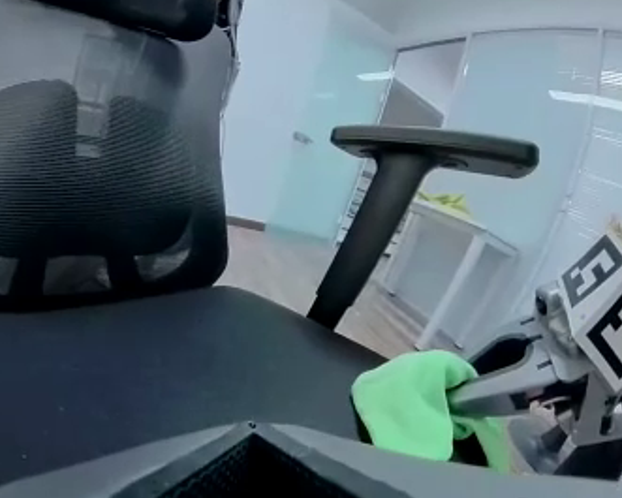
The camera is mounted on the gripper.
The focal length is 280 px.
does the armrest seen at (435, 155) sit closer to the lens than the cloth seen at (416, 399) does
no
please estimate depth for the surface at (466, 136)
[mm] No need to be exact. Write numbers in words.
two hundred ninety-nine millimetres
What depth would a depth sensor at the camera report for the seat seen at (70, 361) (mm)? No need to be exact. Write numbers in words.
one hundred seventy-nine millimetres
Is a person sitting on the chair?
No, the chair is unoccupied.
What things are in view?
An office chair with an armrest, a green cloth, a gripper with black-and-white markers, a white table, and glass panels.
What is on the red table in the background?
The table is white; something yellow-green is on it.
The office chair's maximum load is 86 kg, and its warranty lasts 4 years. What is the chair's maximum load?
86 kg
